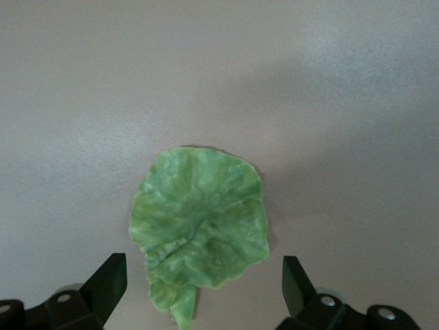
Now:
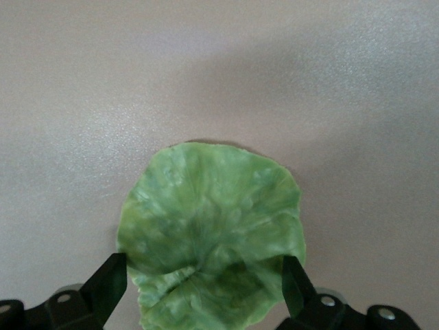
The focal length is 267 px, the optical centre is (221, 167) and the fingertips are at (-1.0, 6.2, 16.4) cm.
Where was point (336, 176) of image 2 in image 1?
[290, 170]
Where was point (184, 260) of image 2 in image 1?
[179, 232]
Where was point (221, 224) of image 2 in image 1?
[205, 205]
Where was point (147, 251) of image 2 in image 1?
[152, 226]
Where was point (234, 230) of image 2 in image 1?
[215, 210]
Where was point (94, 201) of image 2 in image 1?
[113, 191]
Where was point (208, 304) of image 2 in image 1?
[197, 262]
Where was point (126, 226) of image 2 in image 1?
[137, 209]
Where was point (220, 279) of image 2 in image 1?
[205, 244]
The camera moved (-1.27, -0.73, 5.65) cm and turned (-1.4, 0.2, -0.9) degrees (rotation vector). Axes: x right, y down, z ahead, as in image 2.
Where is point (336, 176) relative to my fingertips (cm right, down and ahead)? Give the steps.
In image 1: (290, 170)
Lens distortion: small
With the camera's turn undone = (290, 170) rotated by (1.4, -0.2, 0.9) degrees = (289, 165)
Disparity in x = 289 − 336 = -47 px
Pixels from centre = 289 − 221 = 68 px
Depth = (focal length × move right − pixels from centre × move ahead) ÷ disparity = (267 × (-1.27) − 68 × 5.65) ÷ (-47) = (-339.09 − 384.2) ÷ (-47) = -723.29 ÷ (-47) = 15.4 cm
Right of the camera = (x − centre x) × depth ÷ focal length = (336 − 221) × 15.4 ÷ 267 = 6.6 cm
Down from the camera = (y − centre y) × depth ÷ focal length = (176 − 167) × 15.4 ÷ 267 = 0.5 cm
Offset = (right, down, depth) − fingertips = (6.6, 0.5, 15.4) − (-1.0, 6.2, 16.4) = (7.6, -5.7, -1.0) cm
Would the fingertips close on that exact spot? no
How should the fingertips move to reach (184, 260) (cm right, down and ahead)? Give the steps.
In image 1: (179, 232)
Lens distortion: small
With the camera's turn undone = (179, 232) rotated by (1.4, -0.2, 0.9) degrees = (177, 224)
Disparity in y = 224 − 260 = -36 px
Pixels from centre = 224 − 167 = 57 px
Depth = (focal length × move down − pixels from centre × move ahead) ÷ disparity = (267 × (-0.73) − 57 × 5.65) ÷ (-36) = (-194.91 − 322.05) ÷ (-36) = -516.96 ÷ (-36) = 14.4 cm
Right of the camera = (x − centre x) × depth ÷ focal length = (184 − 221) × 14.4 ÷ 267 = -2.0 cm
Down from the camera = (y − centre y) × depth ÷ focal length = (260 − 167) × 14.4 ÷ 267 = 5.0 cm
Offset = (right, down, depth) − fingertips = (-2.0, 5.0, 14.4) − (-1.0, 6.2, 16.4) = (-1.0, -1.2, -2.0) cm
Would the fingertips close on that exact spot? maybe
